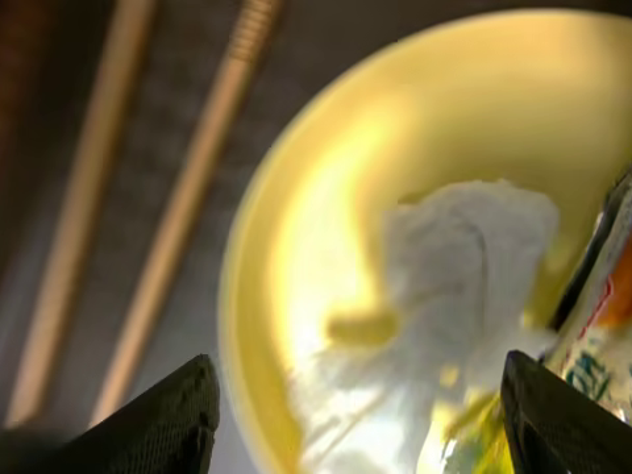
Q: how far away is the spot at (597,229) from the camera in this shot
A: Depth: 13.3 cm.
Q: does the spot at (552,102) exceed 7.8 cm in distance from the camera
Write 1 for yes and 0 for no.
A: 1
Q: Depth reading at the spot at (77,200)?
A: Around 18.9 cm.
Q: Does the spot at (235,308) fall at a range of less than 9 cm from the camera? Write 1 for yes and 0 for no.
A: 0
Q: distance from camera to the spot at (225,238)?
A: 17.2 cm or so.
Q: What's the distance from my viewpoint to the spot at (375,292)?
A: It's roughly 15.4 cm from the lens.
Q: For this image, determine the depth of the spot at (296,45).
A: Approximately 16.2 cm.
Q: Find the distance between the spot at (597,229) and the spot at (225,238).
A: Best guess: 13.4 cm.
